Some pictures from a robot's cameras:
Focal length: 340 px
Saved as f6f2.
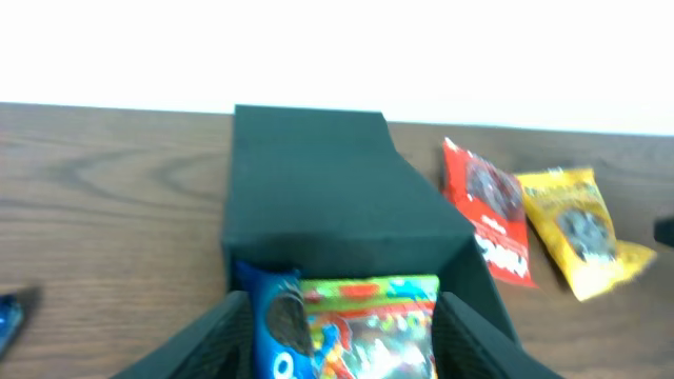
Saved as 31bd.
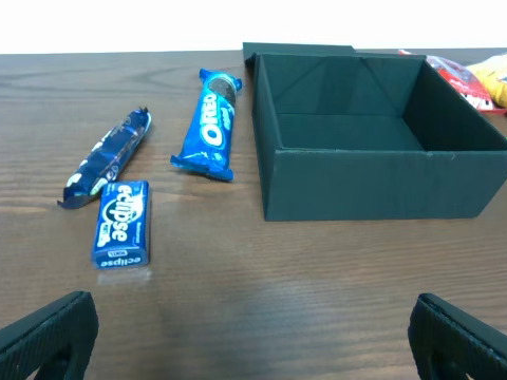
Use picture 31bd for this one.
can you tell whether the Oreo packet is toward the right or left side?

left

